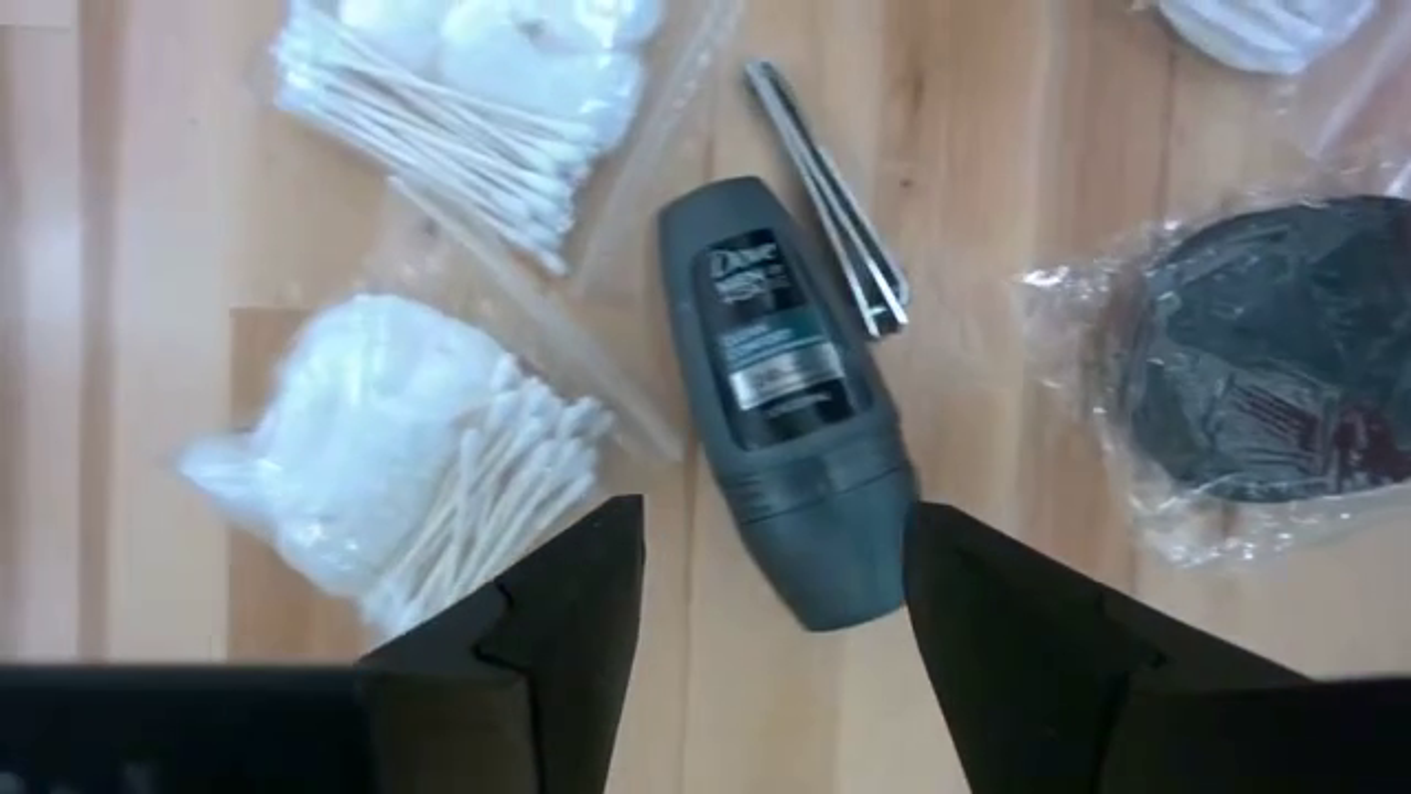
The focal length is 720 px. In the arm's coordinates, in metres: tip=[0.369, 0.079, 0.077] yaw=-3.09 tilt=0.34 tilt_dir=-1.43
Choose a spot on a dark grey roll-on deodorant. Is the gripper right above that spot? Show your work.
Dark grey roll-on deodorant: at (783, 384)
Where the gripper would land: (765, 480)
Gap right in the picture ≈ 0.004 m
Gap up in the picture ≈ 0.021 m
Picture right, in the arm's axes = (cos(yaw), sin(yaw)) = (cos(-3.09), sin(-3.09)) = (-0.999, -0.052)
Picture up, in the arm's axes = (-sin(yaw), cos(yaw)) = (0.052, -0.999)
Move = gap right × picture right + gap up × picture up = 0.004 × (-0.999, -0.052) + 0.021 × (0.052, -0.999) = (-0.003, -0.021) m
Target = tip + move = (0.369, 0.079) + (-0.003, -0.021) = (0.366, 0.058) m
Length of the move = √((-0.003)² + (-0.021)²) = 0.021 m
Lined up (within 0.02 m)? 0.021 ≥ 0.02, so no
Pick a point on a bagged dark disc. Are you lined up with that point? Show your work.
Bagged dark disc: at (1262, 356)
Where the gripper would land: (765, 480)
Gap right in the picture ≈ 0.129 m
Gap up in the picture ≈ 0.028 m
Picture right, in the arm's axes = (cos(yaw), sin(yaw)) = (cos(-3.09), sin(-3.09)) = (-0.999, -0.052)
Picture up, in the arm's axes = (-sin(yaw), cos(yaw)) = (0.052, -0.999)
Move = gap right × picture right + gap up × picture up = 0.129 × (-0.999, -0.052) + 0.028 × (0.052, -0.999) = (-0.127, -0.035) m
Target = tip + move = (0.369, 0.079) + (-0.127, -0.035) = (0.242, 0.044) m
Length of the move = √((-0.127)² + (-0.035)²) = 0.132 m
Lined up (within 0.02 m)? 0.132 ≥ 0.02, so no
